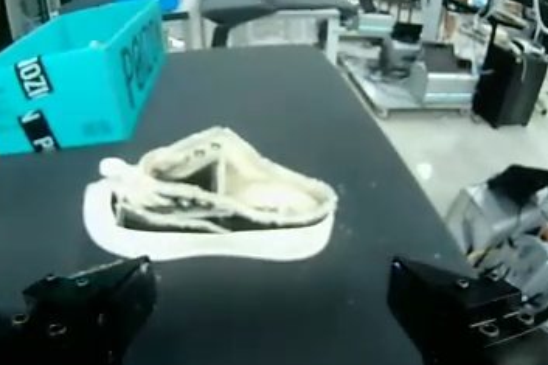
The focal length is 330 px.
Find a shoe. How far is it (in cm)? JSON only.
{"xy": [204, 194], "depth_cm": 26.7}
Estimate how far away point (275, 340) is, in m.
0.241
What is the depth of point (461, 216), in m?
0.987
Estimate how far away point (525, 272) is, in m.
0.789
